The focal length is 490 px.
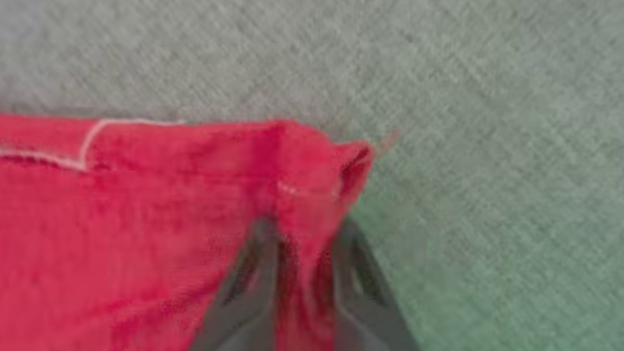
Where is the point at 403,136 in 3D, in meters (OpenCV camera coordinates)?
(0.017, -0.008, 0.095)

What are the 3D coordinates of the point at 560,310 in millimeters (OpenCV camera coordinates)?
(47, 25, 95)

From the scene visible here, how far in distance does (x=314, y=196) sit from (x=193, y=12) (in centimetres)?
4.4

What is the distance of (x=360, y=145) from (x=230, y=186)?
26mm

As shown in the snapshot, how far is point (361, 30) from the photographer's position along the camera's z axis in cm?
9.5

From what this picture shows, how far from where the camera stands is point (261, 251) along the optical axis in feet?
0.28

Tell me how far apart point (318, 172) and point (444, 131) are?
0.085 feet

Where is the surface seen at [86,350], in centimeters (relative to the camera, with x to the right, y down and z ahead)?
(-4.2, 3.3, 9.2)

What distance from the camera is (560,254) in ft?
0.31

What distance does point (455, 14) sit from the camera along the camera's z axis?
0.09m

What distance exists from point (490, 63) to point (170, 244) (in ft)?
0.23

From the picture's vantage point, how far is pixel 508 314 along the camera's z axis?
0.313 ft

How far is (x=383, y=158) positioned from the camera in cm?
9.5

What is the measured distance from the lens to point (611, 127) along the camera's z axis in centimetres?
9.5

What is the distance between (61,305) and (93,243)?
0.01m

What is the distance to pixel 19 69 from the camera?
97 millimetres

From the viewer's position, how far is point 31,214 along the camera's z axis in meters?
0.09

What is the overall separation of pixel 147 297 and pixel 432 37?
7.3cm
